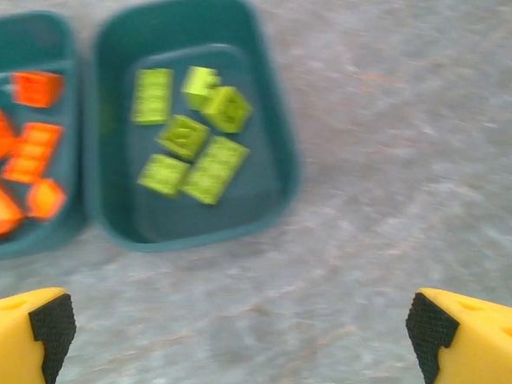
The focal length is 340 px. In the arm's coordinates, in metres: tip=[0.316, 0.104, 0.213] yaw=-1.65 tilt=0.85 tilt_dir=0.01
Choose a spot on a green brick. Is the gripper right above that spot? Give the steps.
Green brick: at (163, 173)
Spot straight below the gripper: (265, 313)
Gap right in the image ~ -0.088 m
Gap up in the image ~ 0.118 m
Image right, in the arm's axes = (cos(yaw), sin(yaw)) = (cos(-1.65), sin(-1.65)) = (-0.079, -0.997)
Image up, in the arm's axes = (-sin(yaw), cos(yaw)) = (0.997, -0.079)
Move = gap right * image right + gap up * image up = -0.088 * (-0.079, -0.997) + 0.118 * (0.997, -0.079) = (0.125, 0.078) m
Goal = tip + move = (0.316, 0.104) + (0.125, 0.078) = (0.441, 0.182) m
Distance to move = sqrt(0.125**2 + 0.078**2) = 0.147 m
Lined up (within 0.02 m)? 0.147 >= 0.02, so no
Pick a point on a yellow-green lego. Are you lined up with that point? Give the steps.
Yellow-green lego: at (211, 175)
Spot straight below the gripper: (265, 313)
Gap right in the image ~ -0.045 m
Gap up in the image ~ 0.119 m
Image right, in the arm's axes = (cos(yaw), sin(yaw)) = (cos(-1.65), sin(-1.65)) = (-0.079, -0.997)
Image up, in the arm's axes = (-sin(yaw), cos(yaw)) = (0.997, -0.079)
Move = gap right * image right + gap up * image up = -0.045 * (-0.079, -0.997) + 0.119 * (0.997, -0.079) = (0.122, 0.035) m
Goal = tip + move = (0.316, 0.104) + (0.122, 0.035) = (0.438, 0.139) m
Distance to move = sqrt(0.122**2 + 0.035**2) = 0.127 m
Lined up (within 0.02 m)? 0.127 >= 0.02, so no
